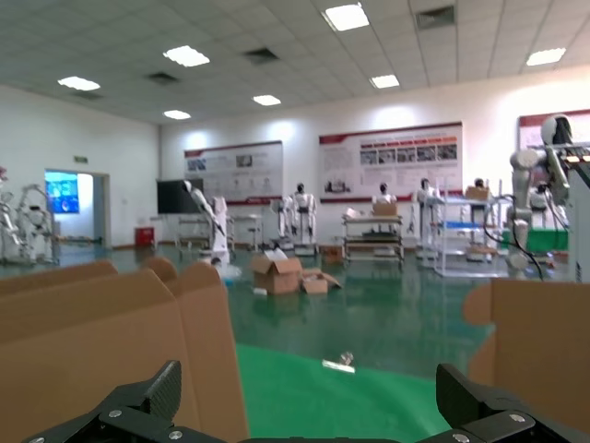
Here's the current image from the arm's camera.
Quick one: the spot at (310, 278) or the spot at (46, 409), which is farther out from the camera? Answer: the spot at (310, 278)
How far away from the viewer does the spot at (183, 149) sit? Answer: around 17.4 feet
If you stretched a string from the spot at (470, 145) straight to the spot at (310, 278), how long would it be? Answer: around 7.7 feet
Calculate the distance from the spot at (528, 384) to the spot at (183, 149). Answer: around 17.9 feet
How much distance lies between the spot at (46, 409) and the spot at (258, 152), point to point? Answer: around 15.4 feet
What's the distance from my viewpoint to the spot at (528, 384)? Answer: around 1.0 feet
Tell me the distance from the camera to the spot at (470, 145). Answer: around 12.5 feet
